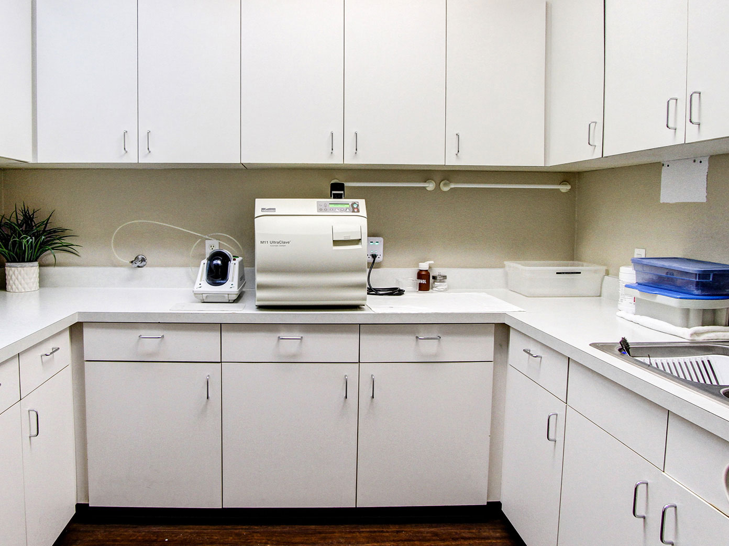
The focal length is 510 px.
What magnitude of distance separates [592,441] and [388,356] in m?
0.75

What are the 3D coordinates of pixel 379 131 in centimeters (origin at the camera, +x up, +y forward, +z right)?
(60, 216, 6)

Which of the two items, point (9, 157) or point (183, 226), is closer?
point (9, 157)

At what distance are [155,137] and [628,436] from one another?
1.93 meters

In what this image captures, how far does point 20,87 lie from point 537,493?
2.46m

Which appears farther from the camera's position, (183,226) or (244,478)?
(183,226)

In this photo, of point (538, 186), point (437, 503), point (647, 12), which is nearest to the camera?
point (647, 12)

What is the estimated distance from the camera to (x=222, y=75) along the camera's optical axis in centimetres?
206

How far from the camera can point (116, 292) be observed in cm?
229

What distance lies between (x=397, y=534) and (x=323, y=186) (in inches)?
61.2

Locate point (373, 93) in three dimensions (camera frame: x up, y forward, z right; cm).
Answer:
(75, 215, 3)

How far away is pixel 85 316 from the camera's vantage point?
182cm

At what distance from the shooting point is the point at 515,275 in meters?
2.51

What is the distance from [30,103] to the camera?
1.99 m

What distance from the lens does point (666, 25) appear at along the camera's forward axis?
1607mm

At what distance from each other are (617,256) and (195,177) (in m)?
1.97

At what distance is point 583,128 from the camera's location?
203 cm

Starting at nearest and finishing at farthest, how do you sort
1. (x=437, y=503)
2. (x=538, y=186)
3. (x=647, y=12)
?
(x=647, y=12) < (x=437, y=503) < (x=538, y=186)

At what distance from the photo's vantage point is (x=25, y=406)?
1495 mm

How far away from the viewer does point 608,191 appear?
245cm

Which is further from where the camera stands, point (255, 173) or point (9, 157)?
point (255, 173)

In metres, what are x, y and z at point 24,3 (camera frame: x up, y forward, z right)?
(1.10, 1.94, -1.38)

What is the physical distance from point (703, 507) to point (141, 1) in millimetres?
2411
